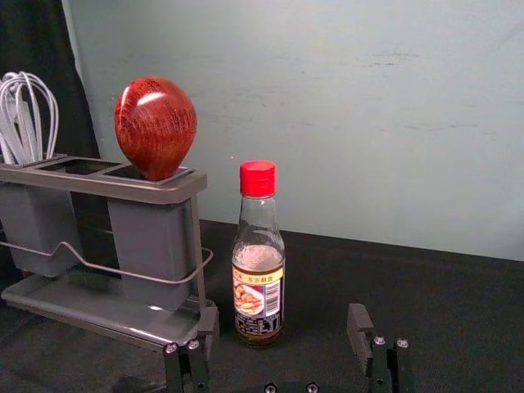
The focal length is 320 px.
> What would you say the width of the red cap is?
2.8 centimeters
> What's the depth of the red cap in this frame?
24.5 centimeters
